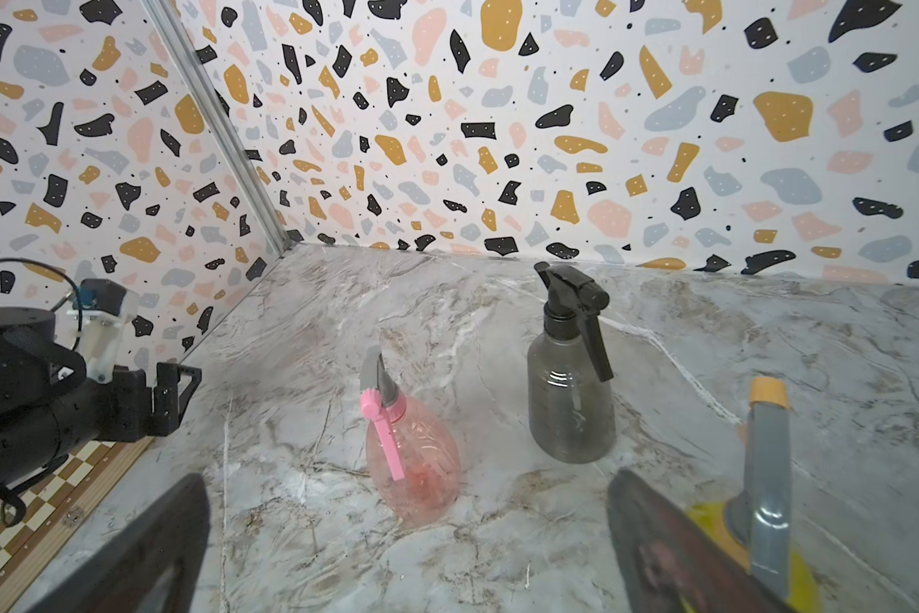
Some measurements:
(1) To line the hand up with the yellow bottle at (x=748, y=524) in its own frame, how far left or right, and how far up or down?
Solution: Right 16.5 centimetres, then down 10.8 centimetres
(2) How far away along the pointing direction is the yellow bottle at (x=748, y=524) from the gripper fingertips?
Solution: 6.3 centimetres
